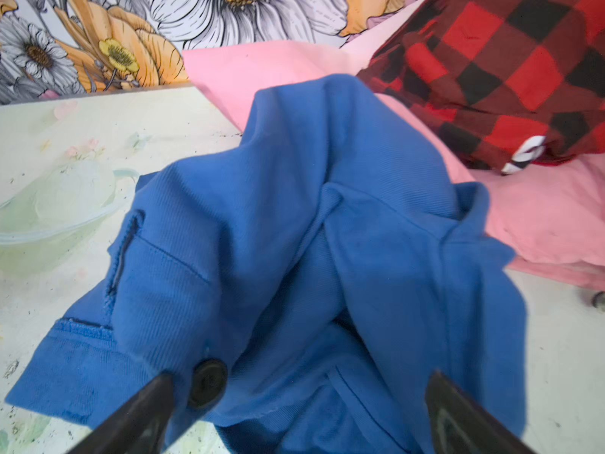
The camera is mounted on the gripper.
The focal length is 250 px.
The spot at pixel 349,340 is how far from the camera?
approx. 0.176 m

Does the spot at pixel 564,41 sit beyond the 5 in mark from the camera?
yes

